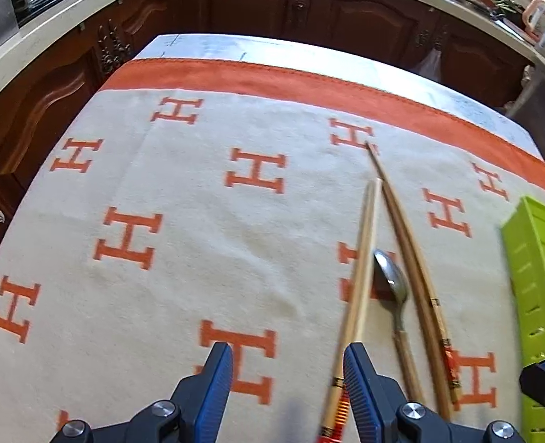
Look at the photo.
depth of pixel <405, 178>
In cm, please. 26.9
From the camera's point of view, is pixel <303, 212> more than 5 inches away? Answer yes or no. yes
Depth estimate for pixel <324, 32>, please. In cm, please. 78.6
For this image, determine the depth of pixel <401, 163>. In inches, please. 11.0
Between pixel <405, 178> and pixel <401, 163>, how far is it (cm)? 1.9
